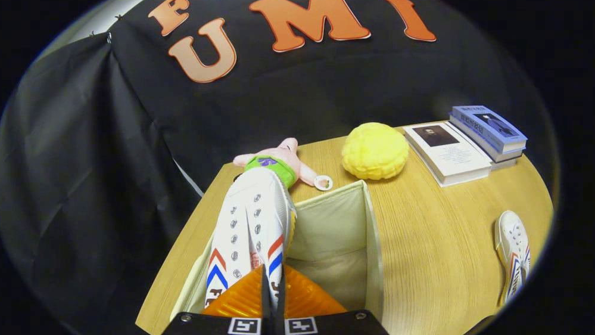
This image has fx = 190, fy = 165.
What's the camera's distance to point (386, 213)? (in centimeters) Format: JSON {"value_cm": 35}
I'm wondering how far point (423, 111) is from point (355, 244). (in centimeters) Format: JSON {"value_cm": 69}
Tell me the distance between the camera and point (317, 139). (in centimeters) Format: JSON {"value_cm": 80}
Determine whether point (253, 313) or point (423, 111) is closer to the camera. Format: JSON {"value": "point (253, 313)"}
